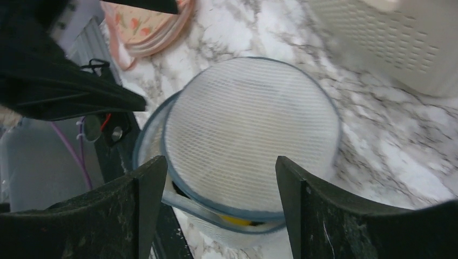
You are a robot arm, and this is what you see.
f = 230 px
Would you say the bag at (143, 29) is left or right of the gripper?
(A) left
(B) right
A
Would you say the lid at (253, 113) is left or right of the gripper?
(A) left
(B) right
B
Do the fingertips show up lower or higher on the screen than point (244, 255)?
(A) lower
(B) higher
B
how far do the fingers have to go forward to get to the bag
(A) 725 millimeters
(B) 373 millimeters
B
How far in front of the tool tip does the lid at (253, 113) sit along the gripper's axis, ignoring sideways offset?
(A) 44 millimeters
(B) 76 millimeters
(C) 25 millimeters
B
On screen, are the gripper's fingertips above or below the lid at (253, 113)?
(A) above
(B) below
B
